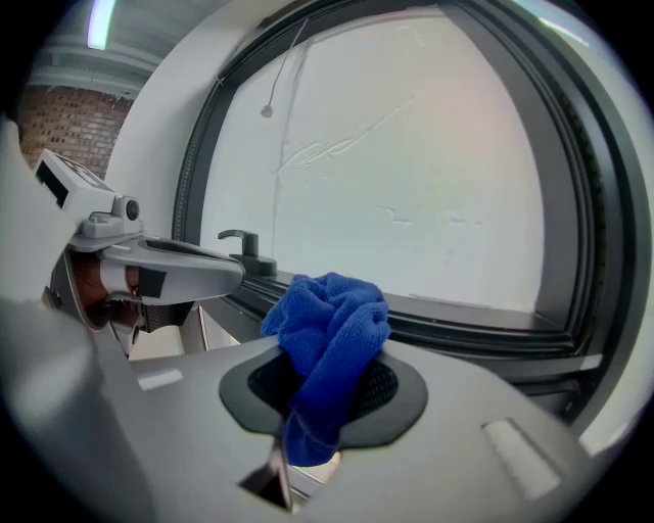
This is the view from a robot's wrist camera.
1. Am I right that the surface at (356, 303) is closer to the camera than the surface at (421, 231), or not?
Yes
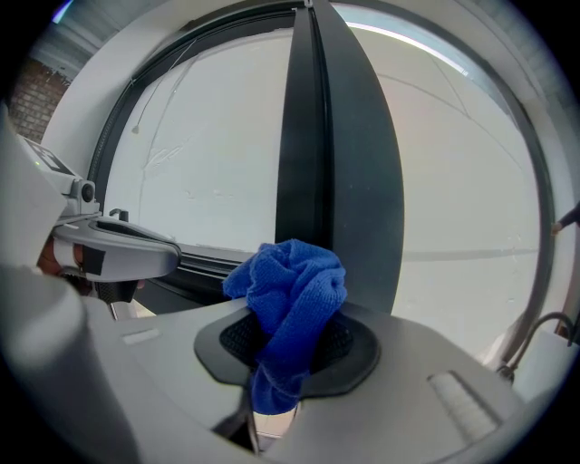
2. Am I right that the surface at (264, 256) is closer to the camera than the surface at (237, 246), or not?
Yes
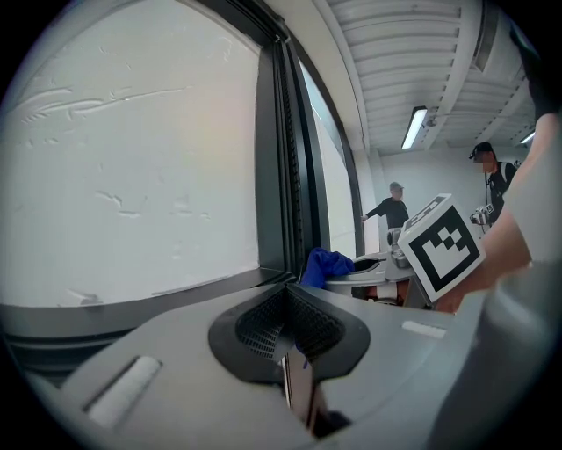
3. Am I right that the surface at (361, 264) is closer to the camera than the surface at (335, 107), or not?
Yes
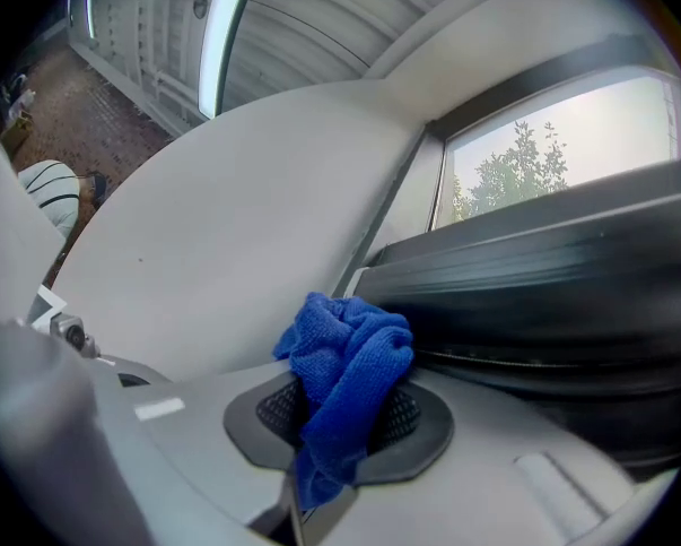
4. Am I right that the surface at (365, 278) is closer to the camera than the surface at (276, 271), or not?
Yes
